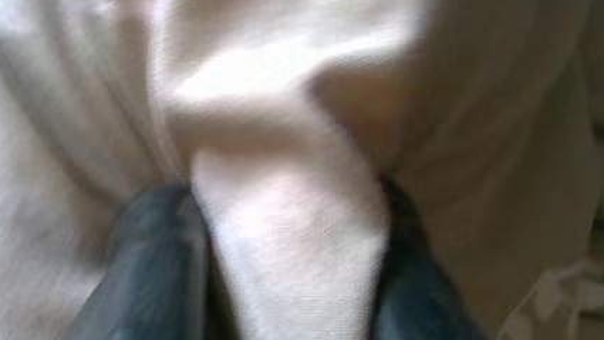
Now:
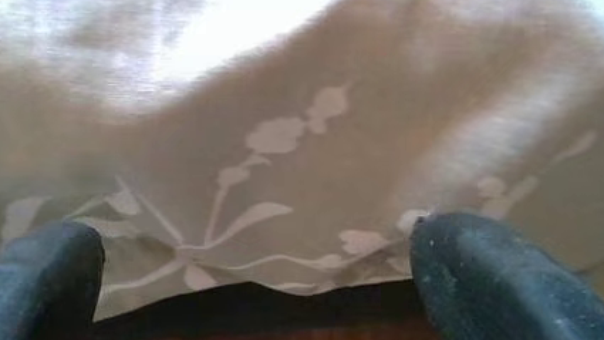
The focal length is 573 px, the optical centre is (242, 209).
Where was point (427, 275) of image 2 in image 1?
on the gripper
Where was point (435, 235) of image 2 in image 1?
on the gripper
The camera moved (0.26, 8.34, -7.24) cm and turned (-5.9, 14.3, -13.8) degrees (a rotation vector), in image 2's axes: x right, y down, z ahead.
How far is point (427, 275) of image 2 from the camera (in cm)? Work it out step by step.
In image 1: it moves with the camera, so can't triangulate
Depth ≈ 9.7 cm
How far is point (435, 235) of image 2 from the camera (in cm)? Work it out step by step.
In image 1: it moves with the camera, so can't triangulate
Depth ≈ 9.5 cm
